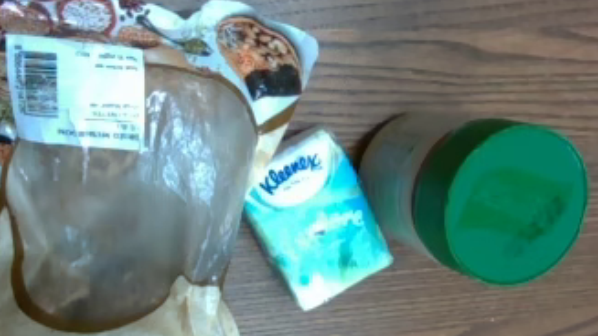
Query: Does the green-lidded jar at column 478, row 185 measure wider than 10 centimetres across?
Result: nope
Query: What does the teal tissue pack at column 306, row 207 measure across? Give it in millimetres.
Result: The teal tissue pack at column 306, row 207: about 53 millimetres.
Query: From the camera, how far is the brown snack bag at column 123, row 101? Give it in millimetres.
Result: It's about 220 millimetres away.
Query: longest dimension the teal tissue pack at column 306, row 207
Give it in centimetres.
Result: I'd guess 7.4 centimetres.
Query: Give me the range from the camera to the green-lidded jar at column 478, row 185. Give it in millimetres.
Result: It's 229 millimetres away.
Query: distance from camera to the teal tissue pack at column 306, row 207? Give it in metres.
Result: 0.274 metres.
